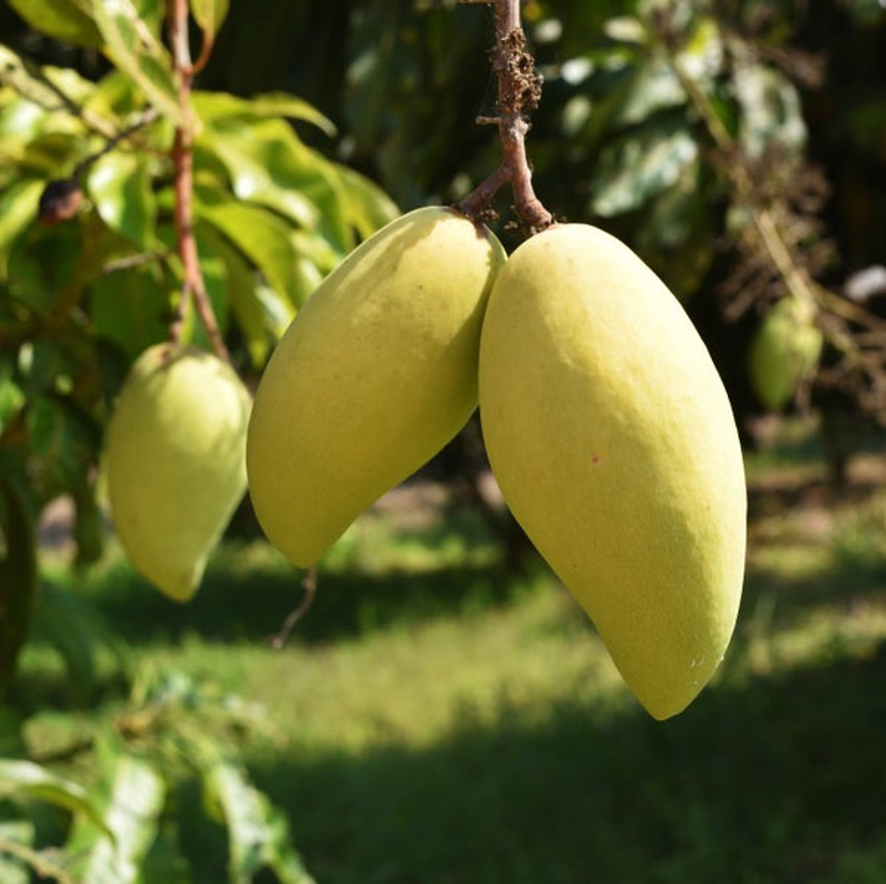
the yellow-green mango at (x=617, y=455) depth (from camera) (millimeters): 634
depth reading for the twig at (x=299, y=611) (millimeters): 752
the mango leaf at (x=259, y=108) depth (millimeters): 978
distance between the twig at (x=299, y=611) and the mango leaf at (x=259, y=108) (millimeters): 307
